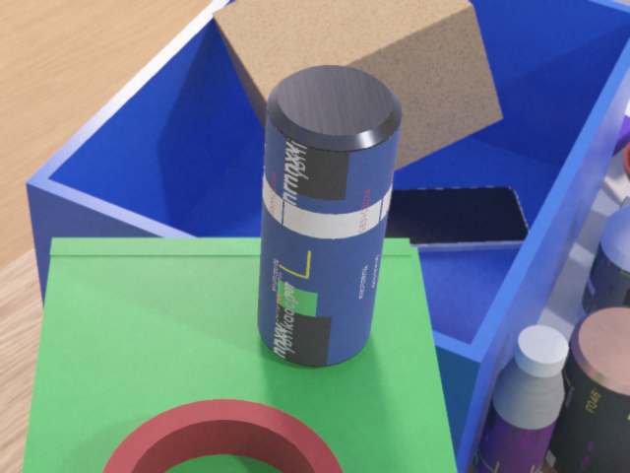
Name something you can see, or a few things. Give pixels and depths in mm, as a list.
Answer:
- can (324, 211): 465 mm
- bottle (524, 405): 720 mm

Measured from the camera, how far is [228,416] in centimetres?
48.3

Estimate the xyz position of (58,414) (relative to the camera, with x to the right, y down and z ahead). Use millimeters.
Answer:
(-110, 76, 508)

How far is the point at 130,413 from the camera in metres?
0.51

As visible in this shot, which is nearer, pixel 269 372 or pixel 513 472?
pixel 269 372

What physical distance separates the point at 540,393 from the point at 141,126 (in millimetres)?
331

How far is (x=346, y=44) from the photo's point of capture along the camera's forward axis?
78.6 cm

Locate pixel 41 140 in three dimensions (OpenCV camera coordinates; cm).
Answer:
(-46.1, -16.2, 199.8)

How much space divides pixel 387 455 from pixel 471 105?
373 millimetres

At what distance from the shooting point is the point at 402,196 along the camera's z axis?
98.4 cm

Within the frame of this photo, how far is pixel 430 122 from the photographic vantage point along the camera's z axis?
0.81 metres

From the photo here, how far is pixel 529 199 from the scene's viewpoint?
100.4 cm

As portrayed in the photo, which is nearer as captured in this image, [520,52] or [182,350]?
[182,350]

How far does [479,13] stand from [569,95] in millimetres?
101

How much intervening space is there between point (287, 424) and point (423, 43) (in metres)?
0.37

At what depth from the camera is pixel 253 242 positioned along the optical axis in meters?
0.59

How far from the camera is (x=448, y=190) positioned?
993 mm

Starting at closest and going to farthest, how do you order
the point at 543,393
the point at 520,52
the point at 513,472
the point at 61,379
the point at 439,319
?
the point at 61,379
the point at 543,393
the point at 513,472
the point at 439,319
the point at 520,52
